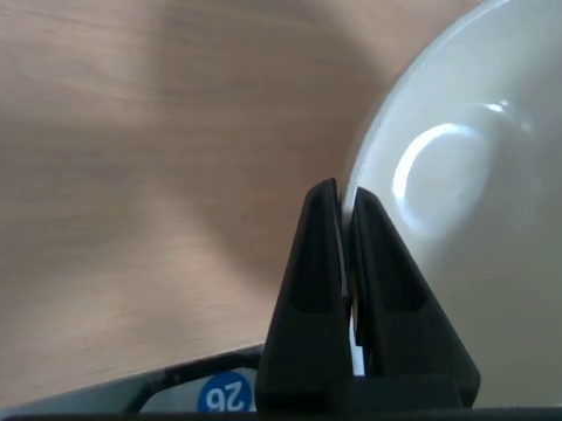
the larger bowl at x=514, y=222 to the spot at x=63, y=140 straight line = 18.0 cm.
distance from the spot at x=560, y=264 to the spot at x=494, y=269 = 2.7 cm.
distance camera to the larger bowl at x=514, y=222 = 16.5 cm.
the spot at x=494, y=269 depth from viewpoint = 16.5 cm.
